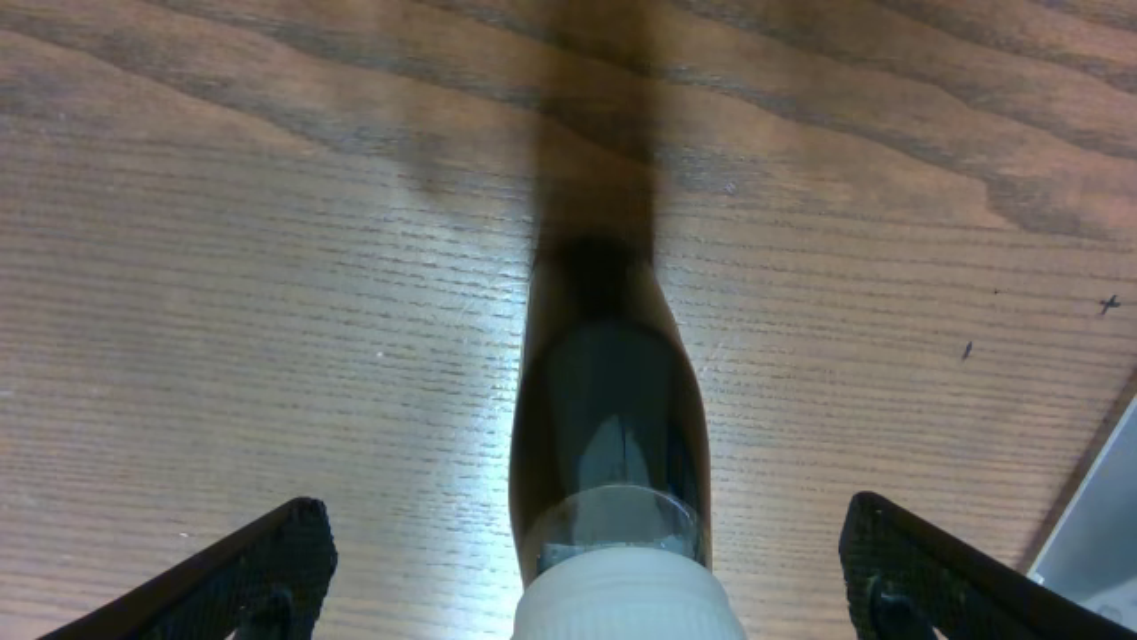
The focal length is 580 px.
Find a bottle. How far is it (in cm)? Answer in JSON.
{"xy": [610, 459], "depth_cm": 8.2}
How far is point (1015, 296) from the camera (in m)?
0.161
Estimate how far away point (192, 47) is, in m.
0.130
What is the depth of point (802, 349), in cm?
16.7
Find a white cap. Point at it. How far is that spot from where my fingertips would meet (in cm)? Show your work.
Where the fingertips would meet: pixel (566, 525), depth ≈ 9.5 cm
White cap: pixel (626, 592), depth ≈ 6.3 cm
Ahead = object depth - fingertip depth = 6.3 - 9.5 = -3.2 cm
Right of the fingertips ≈ 0.7 cm
Down from the fingertips ≈ -0.4 cm
Straight-line distance = sqrt(ahead^2 + right^2 + down^2) = sqrt((-3.2)^2 + 0.7^2 + (-0.4)^2) = 3.3 cm
